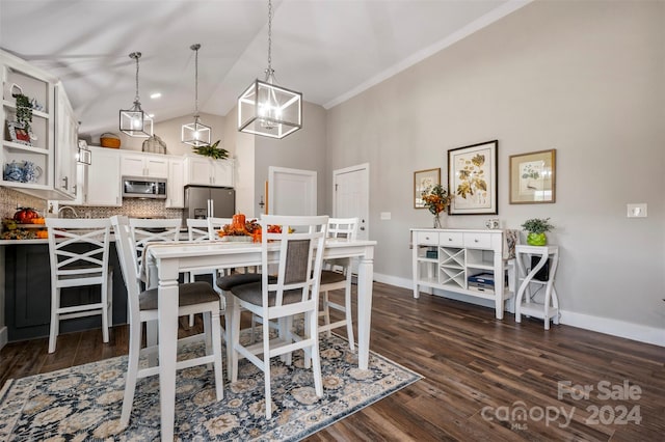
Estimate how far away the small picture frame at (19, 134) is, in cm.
260.7
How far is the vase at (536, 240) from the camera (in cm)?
302.9
